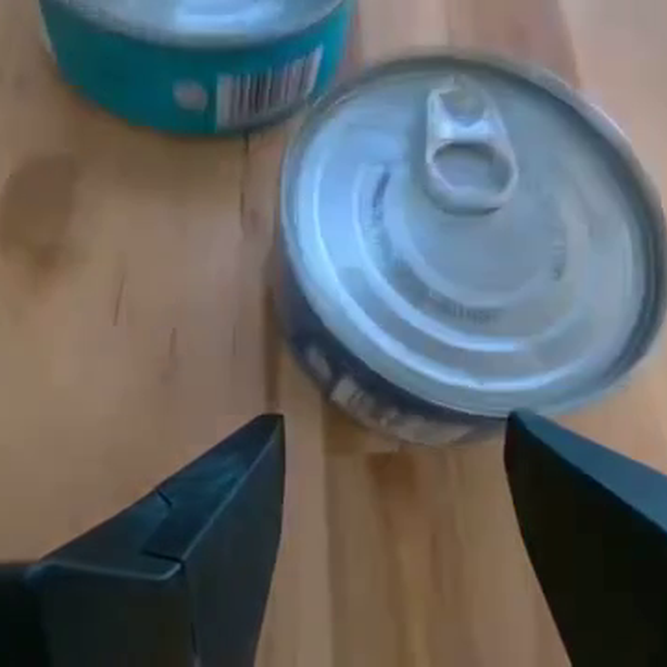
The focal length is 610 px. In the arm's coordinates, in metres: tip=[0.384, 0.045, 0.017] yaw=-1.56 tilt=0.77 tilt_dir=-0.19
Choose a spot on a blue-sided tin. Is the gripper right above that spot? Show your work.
Blue-sided tin: pixel (197, 65)
Where the gripper would land: (369, 465)
Gap right in the image ≈ -0.045 m
Gap up in the image ≈ 0.081 m
Image right, in the arm's axes = (cos(yaw), sin(yaw)) = (cos(-1.56), sin(-1.56)) = (0.011, -1.000)
Image up, in the arm's axes = (-sin(yaw), cos(yaw)) = (1.000, 0.011)
Move = gap right * image right + gap up * image up = -0.045 * (0.011, -1.000) + 0.081 * (1.000, 0.011) = (0.081, 0.046) m
Goal = tip + move = (0.384, 0.045) + (0.081, 0.046) = (0.465, 0.091) m
Distance to move = sqrt(0.081^2 + 0.046^2) = 0.093 m
Lined up (within 0.02 m)? 0.093 >= 0.02, so no
